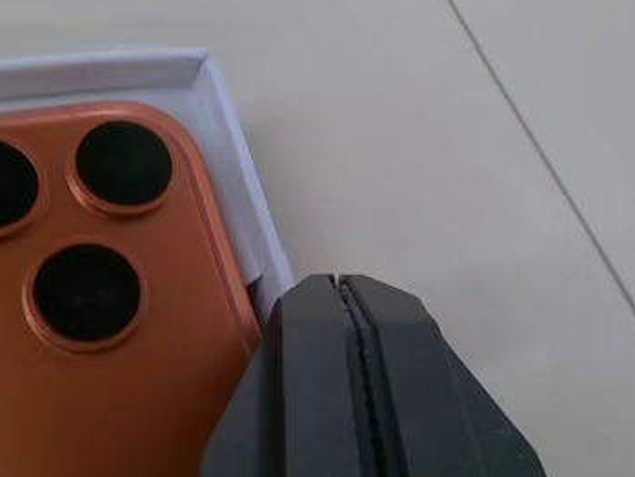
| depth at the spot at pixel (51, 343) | 8.6 centimeters |
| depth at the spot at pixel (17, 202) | 9.2 centimeters |
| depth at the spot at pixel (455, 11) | 19.3 centimeters |
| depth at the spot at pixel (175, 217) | 10.1 centimeters |
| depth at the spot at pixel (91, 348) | 8.7 centimeters |
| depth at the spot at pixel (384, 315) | 8.0 centimeters |
